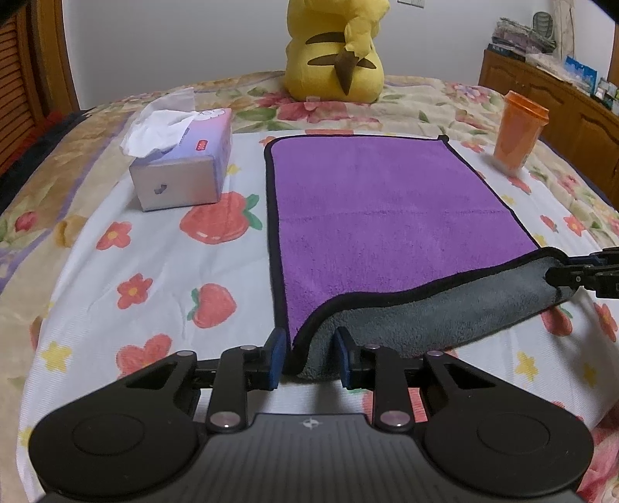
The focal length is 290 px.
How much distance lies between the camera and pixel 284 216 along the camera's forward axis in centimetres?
26.0

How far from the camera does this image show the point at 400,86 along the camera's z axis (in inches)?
28.96

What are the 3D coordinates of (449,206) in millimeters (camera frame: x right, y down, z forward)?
(153, -69, 291)

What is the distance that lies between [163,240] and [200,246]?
0.041 meters

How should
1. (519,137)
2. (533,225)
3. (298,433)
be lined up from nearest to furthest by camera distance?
(298,433) < (533,225) < (519,137)

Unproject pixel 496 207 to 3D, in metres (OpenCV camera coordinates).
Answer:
(0.230, -0.076, 0.301)

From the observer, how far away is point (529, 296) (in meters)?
0.192

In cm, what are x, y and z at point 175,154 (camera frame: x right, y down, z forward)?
(-13.1, -10.8, 23.7)

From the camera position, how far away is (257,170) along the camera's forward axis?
12.70 inches

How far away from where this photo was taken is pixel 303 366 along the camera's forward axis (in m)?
0.149

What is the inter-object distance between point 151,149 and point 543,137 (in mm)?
1096

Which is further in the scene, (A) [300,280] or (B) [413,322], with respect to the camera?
(A) [300,280]

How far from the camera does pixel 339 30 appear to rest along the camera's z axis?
45.9cm

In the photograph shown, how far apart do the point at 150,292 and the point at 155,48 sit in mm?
1627

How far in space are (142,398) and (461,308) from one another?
19.4 cm

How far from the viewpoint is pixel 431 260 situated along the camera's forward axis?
23.4cm

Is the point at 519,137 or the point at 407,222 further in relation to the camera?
the point at 519,137

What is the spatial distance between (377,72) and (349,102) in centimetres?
10.6

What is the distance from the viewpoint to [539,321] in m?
0.195

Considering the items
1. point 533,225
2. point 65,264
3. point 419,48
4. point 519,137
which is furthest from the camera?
point 419,48

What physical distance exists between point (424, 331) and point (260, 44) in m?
1.617

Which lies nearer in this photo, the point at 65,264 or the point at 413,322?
the point at 413,322

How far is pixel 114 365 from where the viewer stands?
0.512 ft
